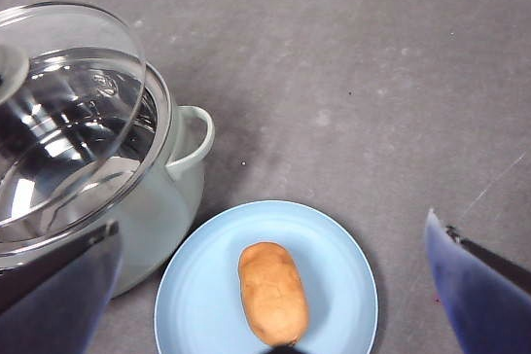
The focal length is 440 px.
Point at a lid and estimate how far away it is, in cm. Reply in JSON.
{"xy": [41, 127], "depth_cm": 48.1}
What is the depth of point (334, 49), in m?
0.629
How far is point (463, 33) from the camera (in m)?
0.615
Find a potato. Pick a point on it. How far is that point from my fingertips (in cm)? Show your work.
Where the fingertips would meet: at (276, 232), depth ≈ 13.4 cm
Potato: at (272, 290), depth ≈ 36.7 cm
Ahead = object depth − fingertip depth = 36.7 − 13.4 = 23.3 cm
Right of the fingertips ≈ -0.4 cm
Down from the fingertips ≈ 9.3 cm
Distance = √(ahead² + right² + down²) = √(23.3² + (-0.4)² + 9.3²) = 25.1 cm
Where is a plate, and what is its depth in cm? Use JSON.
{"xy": [207, 344], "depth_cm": 39.8}
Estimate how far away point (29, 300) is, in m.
0.086
